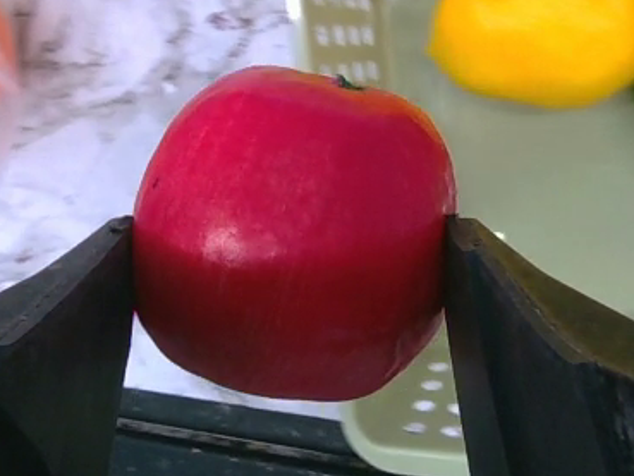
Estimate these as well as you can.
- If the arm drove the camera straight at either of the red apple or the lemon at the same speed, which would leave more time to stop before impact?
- The lemon
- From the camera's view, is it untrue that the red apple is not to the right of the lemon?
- No
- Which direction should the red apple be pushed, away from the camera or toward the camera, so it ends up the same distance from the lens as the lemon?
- Away from the camera
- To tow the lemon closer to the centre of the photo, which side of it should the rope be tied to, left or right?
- Left
